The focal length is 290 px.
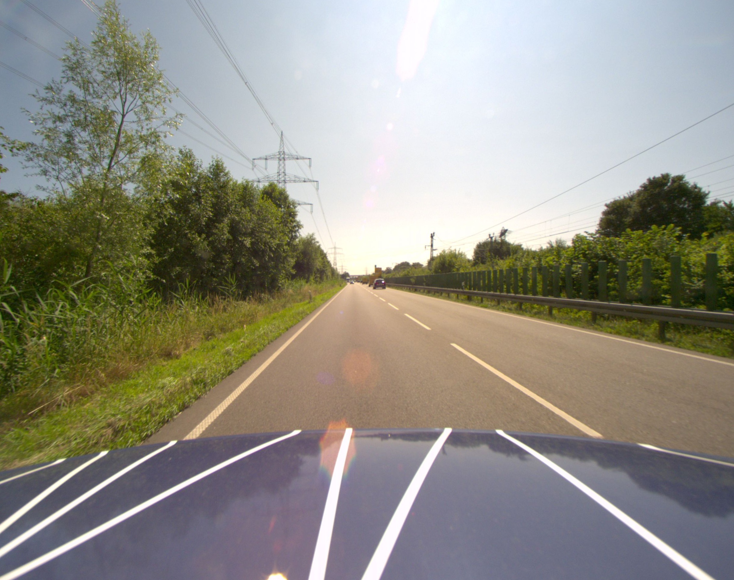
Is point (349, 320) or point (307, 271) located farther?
point (307, 271)

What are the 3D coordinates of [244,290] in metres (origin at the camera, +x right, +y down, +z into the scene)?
(-7.05, 0.05, 16.38)

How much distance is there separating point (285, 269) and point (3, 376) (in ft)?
71.2

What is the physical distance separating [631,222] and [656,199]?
3485mm

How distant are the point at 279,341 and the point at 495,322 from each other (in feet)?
24.3

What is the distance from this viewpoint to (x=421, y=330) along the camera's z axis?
30.3 feet

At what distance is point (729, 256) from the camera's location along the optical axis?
8.75m

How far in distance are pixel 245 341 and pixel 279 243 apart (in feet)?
41.9

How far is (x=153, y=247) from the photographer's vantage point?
11476 millimetres

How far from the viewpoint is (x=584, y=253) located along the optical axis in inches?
544

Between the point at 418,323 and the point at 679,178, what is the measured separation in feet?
164

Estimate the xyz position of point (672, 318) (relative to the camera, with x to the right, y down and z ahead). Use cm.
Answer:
(675, 63, 697)

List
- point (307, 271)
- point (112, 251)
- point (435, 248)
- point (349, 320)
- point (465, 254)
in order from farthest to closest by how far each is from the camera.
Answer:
point (435, 248)
point (307, 271)
point (465, 254)
point (349, 320)
point (112, 251)

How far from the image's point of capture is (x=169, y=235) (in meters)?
12.4

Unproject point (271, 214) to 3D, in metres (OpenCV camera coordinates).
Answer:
(-6.50, -5.06, 19.20)

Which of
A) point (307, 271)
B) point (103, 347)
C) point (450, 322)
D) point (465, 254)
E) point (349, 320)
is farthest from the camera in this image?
point (307, 271)

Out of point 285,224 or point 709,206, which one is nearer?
point 285,224

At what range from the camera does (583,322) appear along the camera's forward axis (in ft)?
32.8

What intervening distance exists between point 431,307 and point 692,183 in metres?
46.7

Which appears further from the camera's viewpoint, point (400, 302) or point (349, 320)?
point (400, 302)

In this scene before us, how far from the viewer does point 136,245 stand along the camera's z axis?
8.77 meters

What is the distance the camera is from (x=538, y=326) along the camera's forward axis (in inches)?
383

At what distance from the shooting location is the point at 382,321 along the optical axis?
447 inches
